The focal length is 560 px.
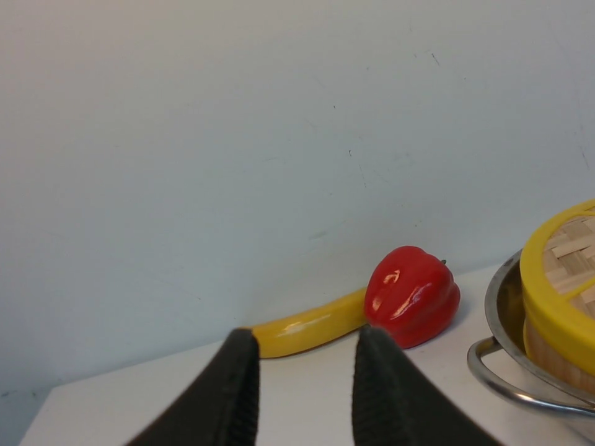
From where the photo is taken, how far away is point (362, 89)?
1.818ft

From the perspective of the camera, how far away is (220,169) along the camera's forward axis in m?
0.576

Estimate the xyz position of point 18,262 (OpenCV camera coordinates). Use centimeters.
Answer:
(-29.7, 4.3, 60.0)

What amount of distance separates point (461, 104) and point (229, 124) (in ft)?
0.764

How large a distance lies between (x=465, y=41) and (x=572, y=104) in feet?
0.422

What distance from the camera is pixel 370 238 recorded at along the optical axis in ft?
1.994

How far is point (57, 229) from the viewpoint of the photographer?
0.589 metres

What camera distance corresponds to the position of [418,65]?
0.548 metres

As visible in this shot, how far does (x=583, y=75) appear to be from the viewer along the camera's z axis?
556 millimetres

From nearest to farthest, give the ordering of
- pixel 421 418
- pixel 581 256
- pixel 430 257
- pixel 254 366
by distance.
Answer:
pixel 421 418 < pixel 254 366 < pixel 581 256 < pixel 430 257

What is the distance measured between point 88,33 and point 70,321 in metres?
0.310

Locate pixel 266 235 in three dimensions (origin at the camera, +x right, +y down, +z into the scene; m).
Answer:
(-0.034, 0.013, 0.602)

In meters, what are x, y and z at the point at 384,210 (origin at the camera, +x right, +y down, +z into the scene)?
(0.093, -0.014, 0.598)

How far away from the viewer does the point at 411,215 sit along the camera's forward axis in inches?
23.67

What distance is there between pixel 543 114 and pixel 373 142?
0.564 feet

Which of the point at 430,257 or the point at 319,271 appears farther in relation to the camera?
the point at 319,271

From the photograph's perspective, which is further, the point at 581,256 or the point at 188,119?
the point at 188,119

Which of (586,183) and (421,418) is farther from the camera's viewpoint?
(586,183)

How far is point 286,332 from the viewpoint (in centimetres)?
54.8

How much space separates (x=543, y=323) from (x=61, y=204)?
0.466 metres

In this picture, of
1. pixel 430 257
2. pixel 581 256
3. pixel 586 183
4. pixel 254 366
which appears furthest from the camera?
pixel 586 183

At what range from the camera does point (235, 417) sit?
8.3cm

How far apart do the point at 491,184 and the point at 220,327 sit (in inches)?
13.22
